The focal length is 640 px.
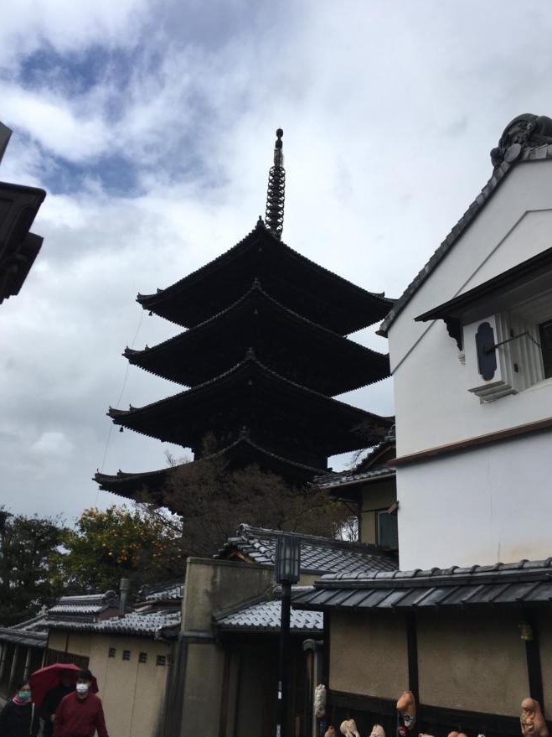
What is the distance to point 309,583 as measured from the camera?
38.3 feet

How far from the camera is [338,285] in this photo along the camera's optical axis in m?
29.6

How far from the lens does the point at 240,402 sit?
88.3 ft

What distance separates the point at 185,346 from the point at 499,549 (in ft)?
75.7

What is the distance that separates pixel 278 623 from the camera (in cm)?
937

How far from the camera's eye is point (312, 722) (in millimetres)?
8862

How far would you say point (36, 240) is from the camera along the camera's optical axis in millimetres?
4554

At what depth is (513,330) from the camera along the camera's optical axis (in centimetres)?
806

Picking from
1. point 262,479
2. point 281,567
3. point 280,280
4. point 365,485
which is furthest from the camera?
point 280,280

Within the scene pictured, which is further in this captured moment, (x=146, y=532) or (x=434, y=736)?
(x=146, y=532)

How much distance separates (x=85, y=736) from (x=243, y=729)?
13.2ft

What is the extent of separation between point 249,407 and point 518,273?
1993cm

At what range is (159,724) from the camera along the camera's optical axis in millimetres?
10746

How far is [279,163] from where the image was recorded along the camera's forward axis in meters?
38.8

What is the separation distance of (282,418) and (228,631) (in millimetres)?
17071

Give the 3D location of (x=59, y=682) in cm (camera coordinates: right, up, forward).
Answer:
(-302, -436, 896)

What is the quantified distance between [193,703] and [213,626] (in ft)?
3.86

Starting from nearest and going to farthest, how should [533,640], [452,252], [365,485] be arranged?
1. [533,640]
2. [452,252]
3. [365,485]

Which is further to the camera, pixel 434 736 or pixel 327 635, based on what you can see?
pixel 327 635

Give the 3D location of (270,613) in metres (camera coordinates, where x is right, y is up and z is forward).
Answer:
(-0.08, -3.88, 10.21)

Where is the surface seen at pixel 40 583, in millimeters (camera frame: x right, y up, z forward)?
(-13217, -12087, 36170)

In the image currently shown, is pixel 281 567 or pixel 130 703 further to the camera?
pixel 130 703

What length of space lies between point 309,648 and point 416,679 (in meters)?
2.29
